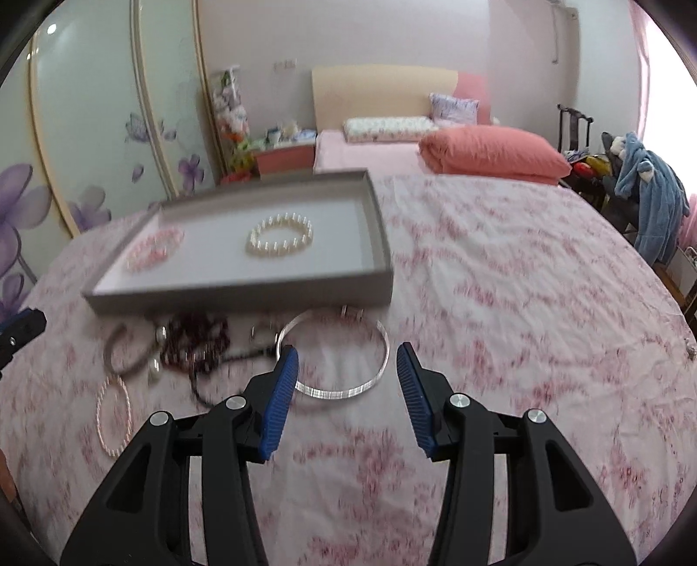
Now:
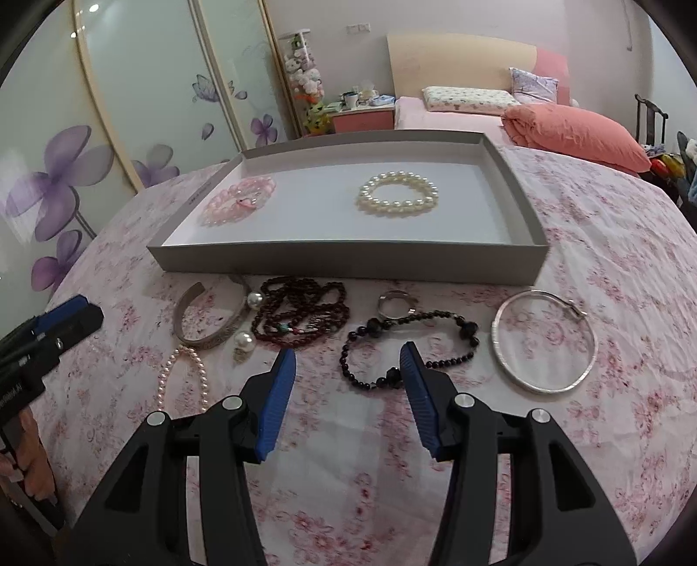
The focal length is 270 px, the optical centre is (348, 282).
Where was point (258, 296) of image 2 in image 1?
[164, 332]
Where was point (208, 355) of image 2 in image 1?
[130, 383]
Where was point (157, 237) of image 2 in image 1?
[89, 283]
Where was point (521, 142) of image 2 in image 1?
[436, 166]
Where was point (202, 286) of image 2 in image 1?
[124, 326]
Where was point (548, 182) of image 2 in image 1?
[430, 206]
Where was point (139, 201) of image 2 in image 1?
[75, 247]
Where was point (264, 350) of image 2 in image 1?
[169, 376]
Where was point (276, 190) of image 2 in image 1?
[184, 240]
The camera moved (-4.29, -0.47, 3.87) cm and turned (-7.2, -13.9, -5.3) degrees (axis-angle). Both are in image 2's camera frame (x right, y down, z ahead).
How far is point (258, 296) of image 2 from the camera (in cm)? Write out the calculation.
Match in image 1: (164, 332)
Lens distortion: too large to triangulate
Estimated depth ≈ 16.9 cm
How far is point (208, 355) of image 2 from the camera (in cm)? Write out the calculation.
Match in image 1: (130, 383)
Lens distortion: too large to triangulate
Estimated depth ≈ 15.5 cm
